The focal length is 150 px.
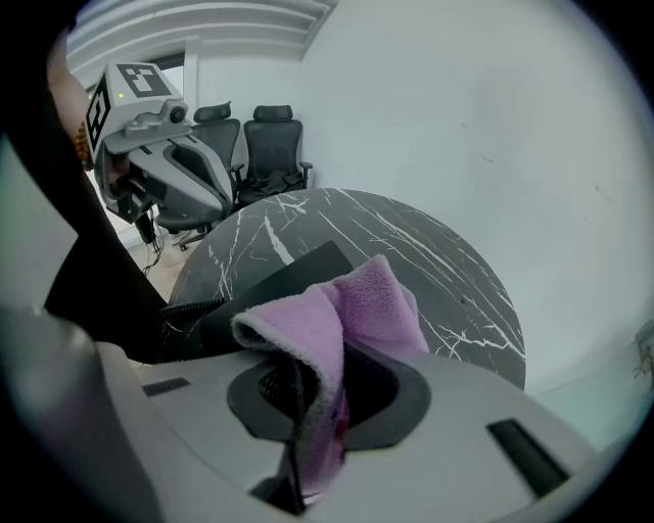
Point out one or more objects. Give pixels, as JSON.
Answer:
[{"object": "purple cloth", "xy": [352, 302]}]

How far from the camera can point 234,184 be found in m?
1.005

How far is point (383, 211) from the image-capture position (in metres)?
0.475

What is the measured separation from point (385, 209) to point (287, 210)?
1.045ft

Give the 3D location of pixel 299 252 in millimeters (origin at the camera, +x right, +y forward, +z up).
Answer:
(-58, 295, 14)

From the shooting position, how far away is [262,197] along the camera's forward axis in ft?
3.363

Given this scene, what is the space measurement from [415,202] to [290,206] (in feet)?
1.696

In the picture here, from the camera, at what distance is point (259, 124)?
39.63 inches

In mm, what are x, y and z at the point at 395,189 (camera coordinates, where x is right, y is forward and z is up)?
(308, 653, 330)

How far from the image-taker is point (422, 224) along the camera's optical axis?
465mm

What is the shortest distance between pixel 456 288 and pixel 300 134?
5.224 ft

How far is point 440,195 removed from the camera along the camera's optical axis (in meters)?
0.493

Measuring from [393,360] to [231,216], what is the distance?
0.441m

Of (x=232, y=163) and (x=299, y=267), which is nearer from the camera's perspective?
(x=299, y=267)

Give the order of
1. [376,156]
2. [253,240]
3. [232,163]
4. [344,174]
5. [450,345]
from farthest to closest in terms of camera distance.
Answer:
[232,163], [344,174], [376,156], [253,240], [450,345]

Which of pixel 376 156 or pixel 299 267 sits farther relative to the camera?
pixel 376 156

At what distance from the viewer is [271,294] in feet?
0.484

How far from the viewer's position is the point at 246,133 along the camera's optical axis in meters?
1.012
